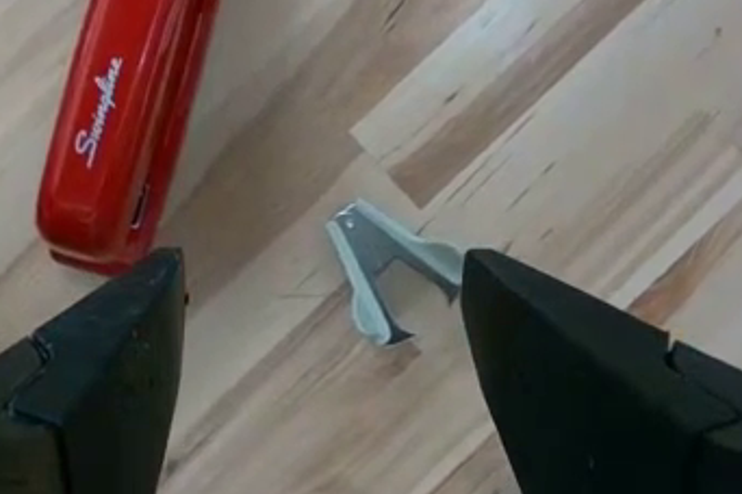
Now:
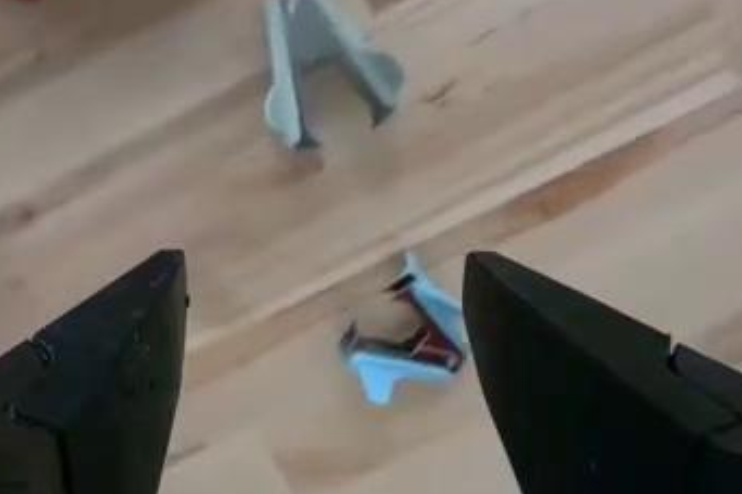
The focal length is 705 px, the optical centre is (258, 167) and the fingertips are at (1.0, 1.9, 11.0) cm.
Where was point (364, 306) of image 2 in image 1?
[497, 477]
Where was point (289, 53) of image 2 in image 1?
[359, 262]
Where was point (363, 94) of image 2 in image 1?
[432, 278]
